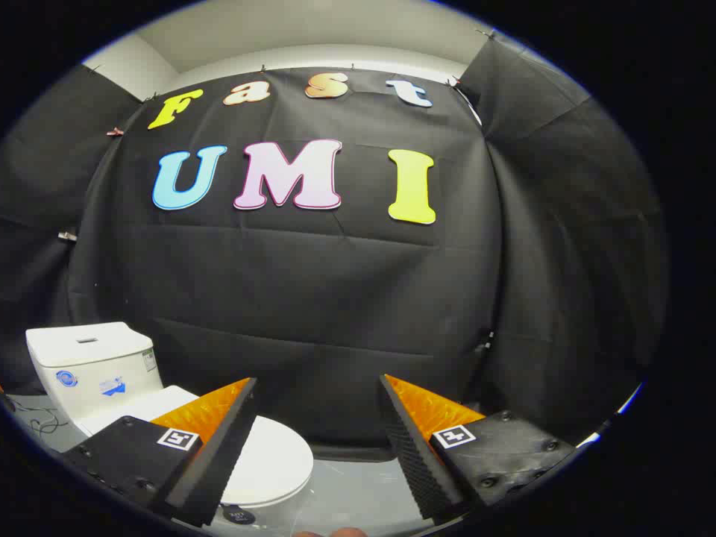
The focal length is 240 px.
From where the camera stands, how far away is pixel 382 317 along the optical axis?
2.225 feet

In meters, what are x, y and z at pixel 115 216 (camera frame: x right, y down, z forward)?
(-1.035, -0.287, 0.640)

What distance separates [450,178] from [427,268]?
14.73 inches

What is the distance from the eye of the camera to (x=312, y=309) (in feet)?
2.187

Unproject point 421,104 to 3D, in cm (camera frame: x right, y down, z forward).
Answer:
(31.0, -80.7, 80.2)

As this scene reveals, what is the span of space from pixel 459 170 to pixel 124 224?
1330mm

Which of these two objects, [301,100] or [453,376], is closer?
[453,376]

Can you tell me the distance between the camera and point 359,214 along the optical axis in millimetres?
708

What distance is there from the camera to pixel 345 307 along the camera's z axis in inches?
26.55

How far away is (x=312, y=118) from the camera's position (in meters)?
0.748

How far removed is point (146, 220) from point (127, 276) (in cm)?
26.3

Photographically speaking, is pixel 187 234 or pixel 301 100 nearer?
pixel 187 234

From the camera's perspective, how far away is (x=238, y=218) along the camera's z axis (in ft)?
2.235

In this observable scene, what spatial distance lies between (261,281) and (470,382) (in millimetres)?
774

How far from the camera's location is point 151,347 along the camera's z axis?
41.2 cm

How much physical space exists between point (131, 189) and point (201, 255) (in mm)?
594

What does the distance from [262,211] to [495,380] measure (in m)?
0.950

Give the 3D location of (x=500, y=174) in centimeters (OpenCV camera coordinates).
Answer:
(55.1, -40.3, 73.8)

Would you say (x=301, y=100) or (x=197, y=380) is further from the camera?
(x=301, y=100)

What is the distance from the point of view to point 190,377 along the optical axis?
0.603 meters

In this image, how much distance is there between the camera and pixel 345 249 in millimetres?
693
